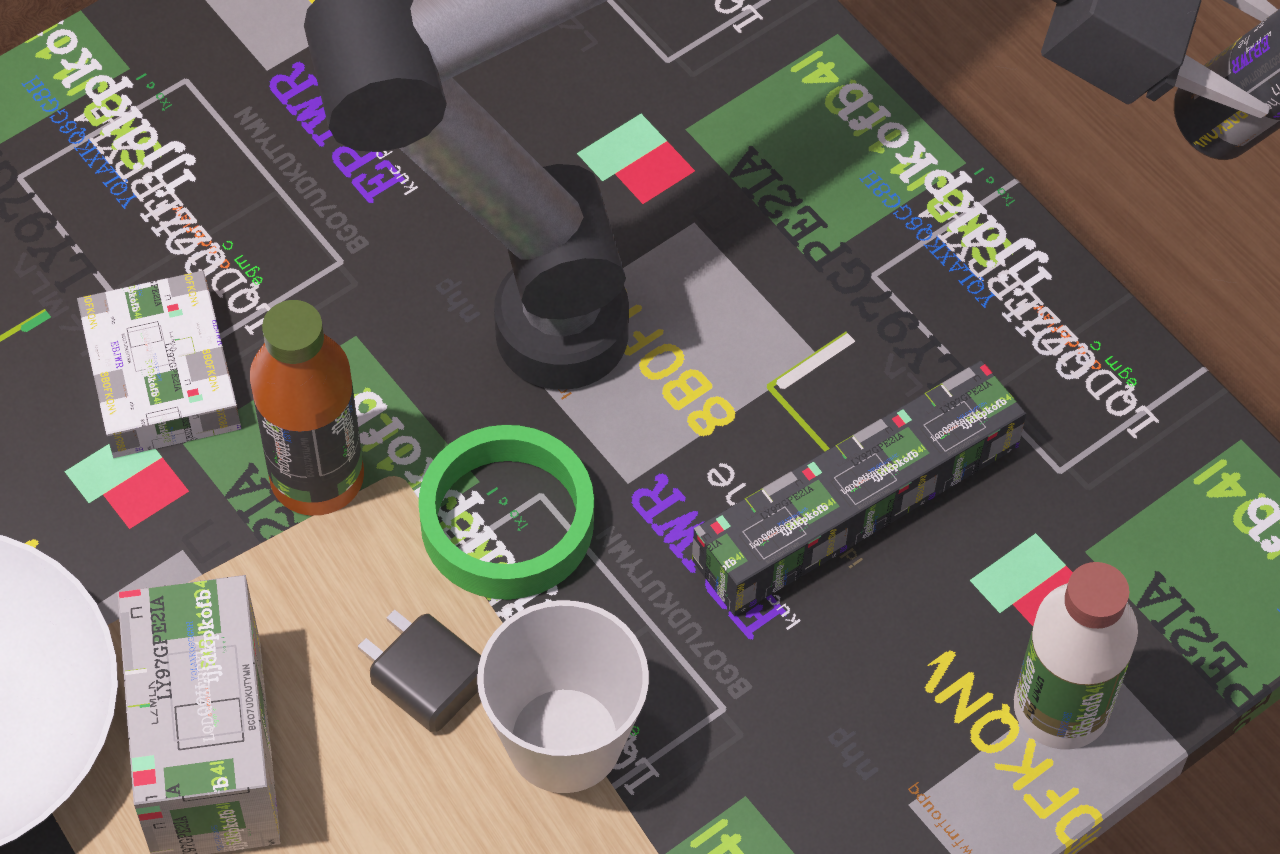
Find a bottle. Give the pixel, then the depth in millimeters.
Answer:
[306, 412], 1551 millimeters

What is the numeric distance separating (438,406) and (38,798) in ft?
1.025

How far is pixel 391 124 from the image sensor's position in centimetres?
144.2

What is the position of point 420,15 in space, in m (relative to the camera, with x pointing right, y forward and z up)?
(-0.104, 1.444, 0.196)

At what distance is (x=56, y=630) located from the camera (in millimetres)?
1587

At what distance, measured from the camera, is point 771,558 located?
159.4 cm

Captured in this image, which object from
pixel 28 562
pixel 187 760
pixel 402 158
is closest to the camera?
pixel 187 760

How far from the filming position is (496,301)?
1679 millimetres

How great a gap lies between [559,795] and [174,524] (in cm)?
26.3

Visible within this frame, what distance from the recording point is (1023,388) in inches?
66.63

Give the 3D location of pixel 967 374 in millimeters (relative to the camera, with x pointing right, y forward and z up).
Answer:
(178, 1652, 29)

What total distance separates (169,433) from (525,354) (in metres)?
0.199

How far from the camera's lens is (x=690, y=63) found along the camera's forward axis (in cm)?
180.2

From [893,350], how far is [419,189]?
11.43 inches

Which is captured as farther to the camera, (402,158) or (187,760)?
(402,158)

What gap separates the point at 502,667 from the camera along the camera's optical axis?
5.064 ft

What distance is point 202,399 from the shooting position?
165.0cm

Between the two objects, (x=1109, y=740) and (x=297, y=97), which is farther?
(x=297, y=97)
